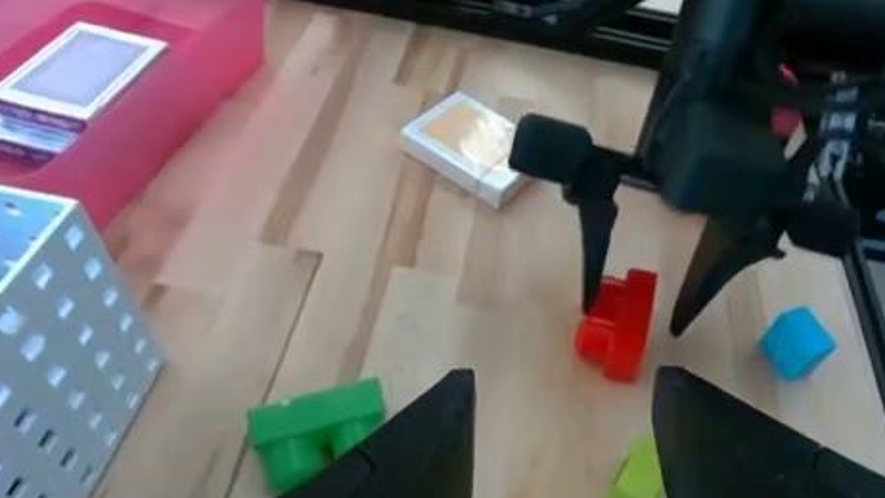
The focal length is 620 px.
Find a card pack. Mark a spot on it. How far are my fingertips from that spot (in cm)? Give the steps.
Where the fingertips would meet: at (570, 391), depth ≈ 11.0 cm
Card pack: at (466, 144), depth ≈ 44.7 cm
Forward = object depth - fingertip depth = 44.7 - 11.0 = 33.7 cm
Right of the fingertips ≈ -4.3 cm
Down from the fingertips ≈ -11.9 cm
Distance = sqrt(forward^2 + right^2 + down^2) = sqrt(33.7^2 + (-4.3)^2 + (-11.9)^2) = 36.0 cm
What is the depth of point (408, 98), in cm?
49.9
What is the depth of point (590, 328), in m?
0.36
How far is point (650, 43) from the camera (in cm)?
57.1
